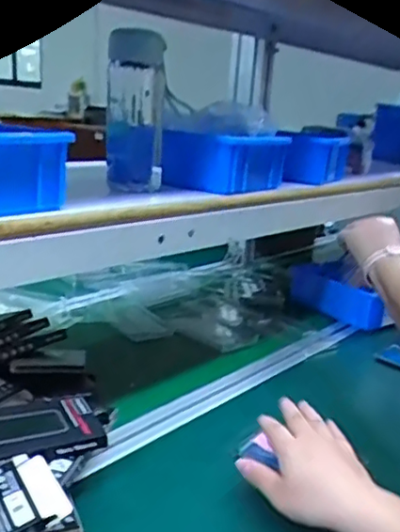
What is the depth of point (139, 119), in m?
0.628
